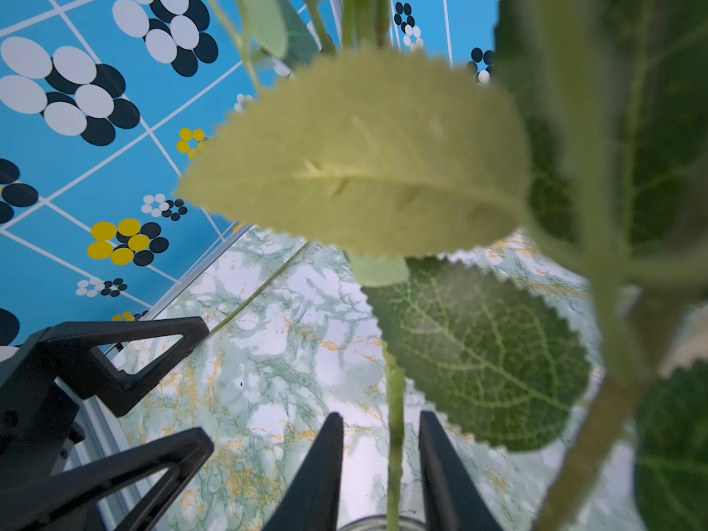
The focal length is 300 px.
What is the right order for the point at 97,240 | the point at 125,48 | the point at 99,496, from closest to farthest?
the point at 99,496 < the point at 125,48 < the point at 97,240

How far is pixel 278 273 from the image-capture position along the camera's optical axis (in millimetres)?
472

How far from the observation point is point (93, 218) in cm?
44.2

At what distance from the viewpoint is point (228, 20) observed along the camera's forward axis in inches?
17.97

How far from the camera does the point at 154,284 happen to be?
1.788ft

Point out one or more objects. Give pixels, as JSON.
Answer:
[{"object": "thin green stem", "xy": [395, 413]}]

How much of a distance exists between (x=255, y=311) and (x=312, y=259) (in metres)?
0.110

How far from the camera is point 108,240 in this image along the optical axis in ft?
1.532

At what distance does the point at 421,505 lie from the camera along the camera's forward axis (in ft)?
0.971

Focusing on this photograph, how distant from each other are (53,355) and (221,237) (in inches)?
17.04

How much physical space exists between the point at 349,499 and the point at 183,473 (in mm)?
237

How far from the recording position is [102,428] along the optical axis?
410 millimetres

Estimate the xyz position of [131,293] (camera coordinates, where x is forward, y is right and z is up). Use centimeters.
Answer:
(52.5, -37.3, -4.3)

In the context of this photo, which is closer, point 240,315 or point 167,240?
point 240,315

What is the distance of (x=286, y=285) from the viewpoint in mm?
460

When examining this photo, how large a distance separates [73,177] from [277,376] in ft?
1.180

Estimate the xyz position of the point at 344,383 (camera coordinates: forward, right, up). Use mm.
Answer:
(370, -10, -136)

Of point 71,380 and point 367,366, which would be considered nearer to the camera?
point 71,380
